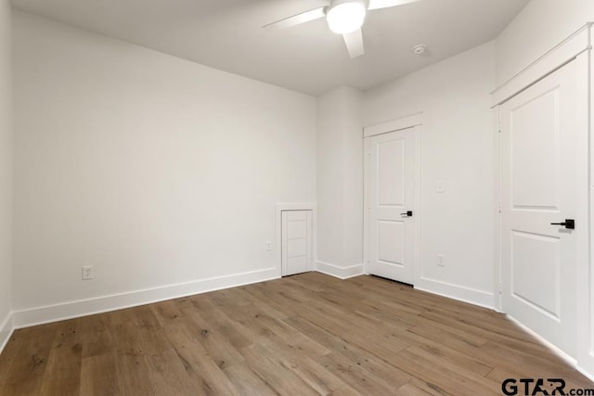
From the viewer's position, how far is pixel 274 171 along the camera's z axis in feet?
13.2

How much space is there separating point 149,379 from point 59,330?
49.7 inches

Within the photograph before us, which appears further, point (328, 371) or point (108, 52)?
point (108, 52)

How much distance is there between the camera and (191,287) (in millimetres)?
3262

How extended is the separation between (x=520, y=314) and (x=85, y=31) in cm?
477

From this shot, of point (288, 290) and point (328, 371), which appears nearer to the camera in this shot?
point (328, 371)

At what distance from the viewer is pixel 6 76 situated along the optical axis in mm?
2234

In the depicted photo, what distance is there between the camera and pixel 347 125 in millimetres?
4074

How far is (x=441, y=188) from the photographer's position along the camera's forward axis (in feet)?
10.8

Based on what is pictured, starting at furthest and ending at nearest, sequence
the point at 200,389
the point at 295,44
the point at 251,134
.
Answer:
the point at 251,134
the point at 295,44
the point at 200,389

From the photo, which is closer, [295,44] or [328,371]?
[328,371]

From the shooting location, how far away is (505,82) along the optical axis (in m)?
2.66

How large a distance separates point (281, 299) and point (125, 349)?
152 centimetres

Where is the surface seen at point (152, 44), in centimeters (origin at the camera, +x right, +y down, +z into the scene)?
(-151, -161, 294)

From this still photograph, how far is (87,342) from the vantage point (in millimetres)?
2178

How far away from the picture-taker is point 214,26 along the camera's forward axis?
8.64ft

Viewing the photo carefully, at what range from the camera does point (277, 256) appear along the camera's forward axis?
401 cm

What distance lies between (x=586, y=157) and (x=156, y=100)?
3729 millimetres

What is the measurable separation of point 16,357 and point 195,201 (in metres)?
1.89

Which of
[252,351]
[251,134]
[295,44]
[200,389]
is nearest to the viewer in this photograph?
[200,389]

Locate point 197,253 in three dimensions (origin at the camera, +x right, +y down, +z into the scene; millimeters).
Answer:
(-1179, 658, 3332)

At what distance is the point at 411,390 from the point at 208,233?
2592 millimetres

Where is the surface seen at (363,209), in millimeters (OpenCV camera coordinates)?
(997, 167, 4238)
